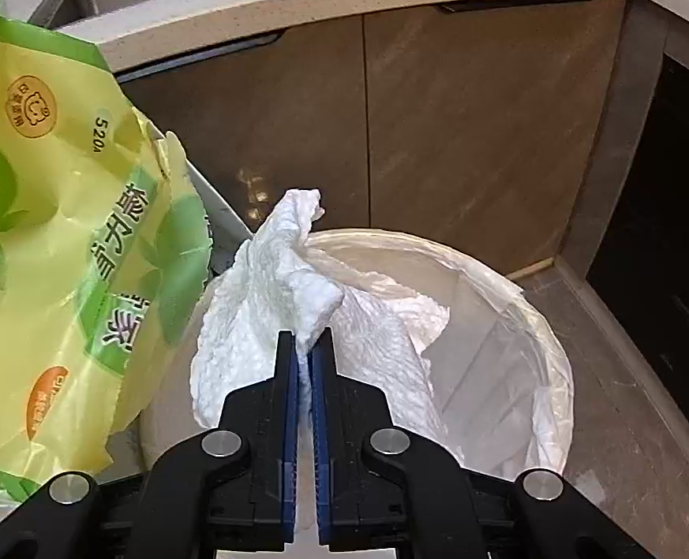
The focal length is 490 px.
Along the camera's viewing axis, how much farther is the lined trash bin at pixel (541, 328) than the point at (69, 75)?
The lined trash bin at pixel (541, 328) is 16.9 cm farther back.
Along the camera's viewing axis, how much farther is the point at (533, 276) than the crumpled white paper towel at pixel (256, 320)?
The point at (533, 276) is 104.8 cm farther back.
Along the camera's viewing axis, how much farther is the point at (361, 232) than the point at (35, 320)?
The point at (361, 232) is 23.7 cm farther back.
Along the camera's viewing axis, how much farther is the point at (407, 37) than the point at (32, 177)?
The point at (407, 37) is 46.7 cm farther back.
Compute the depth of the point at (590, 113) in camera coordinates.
Depth: 81.6 cm.
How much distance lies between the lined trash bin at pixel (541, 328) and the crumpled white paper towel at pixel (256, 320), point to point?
Straight line: 20.9 cm.
